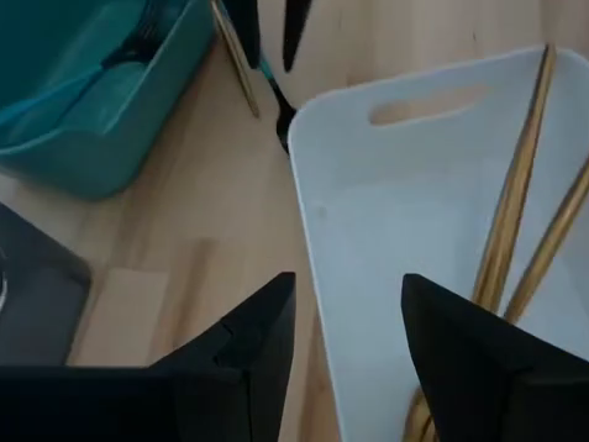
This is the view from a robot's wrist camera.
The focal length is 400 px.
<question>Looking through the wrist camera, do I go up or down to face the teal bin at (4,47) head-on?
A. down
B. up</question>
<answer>B. up</answer>
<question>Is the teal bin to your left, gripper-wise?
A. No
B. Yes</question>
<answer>B. Yes</answer>
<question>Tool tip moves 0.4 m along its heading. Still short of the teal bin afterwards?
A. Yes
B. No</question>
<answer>B. No</answer>
